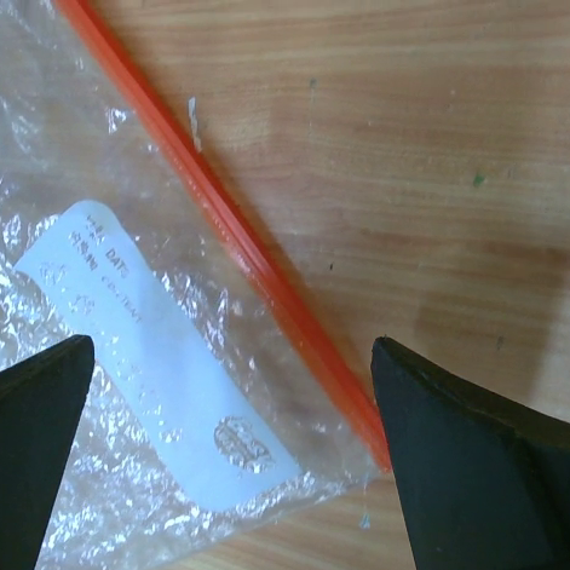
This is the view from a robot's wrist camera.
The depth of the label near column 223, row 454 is 205 millimetres.
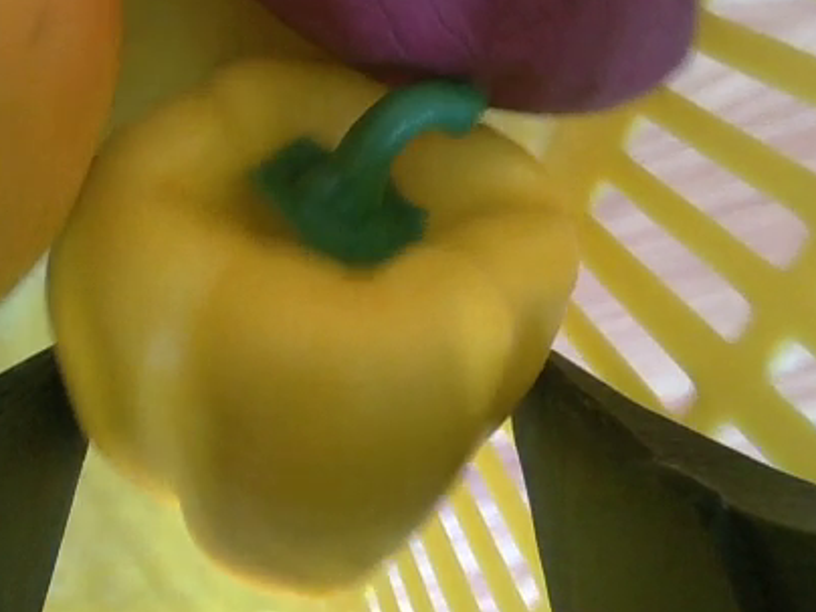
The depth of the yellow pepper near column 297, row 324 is 99 millimetres.
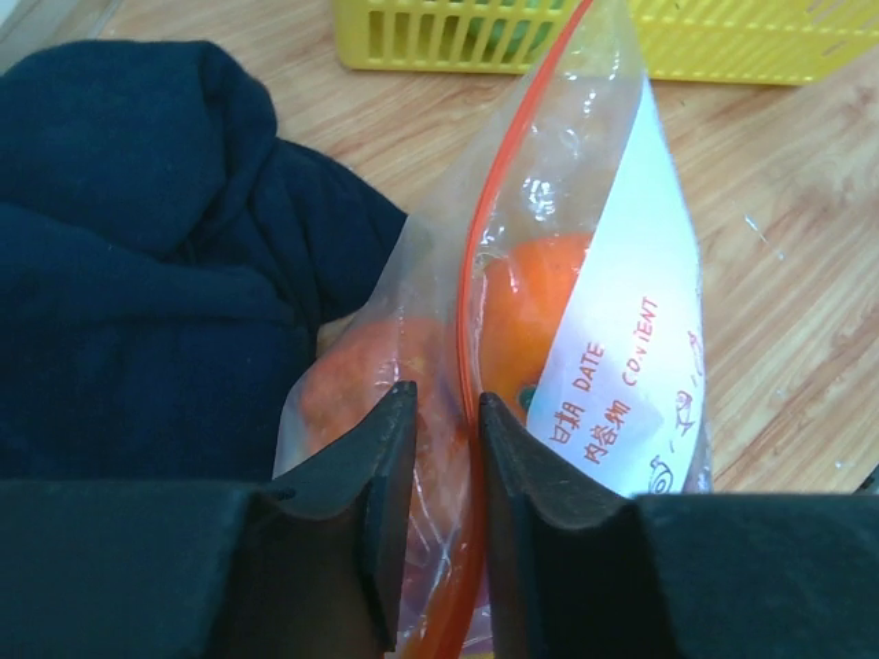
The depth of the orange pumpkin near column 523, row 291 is 145 millimetres.
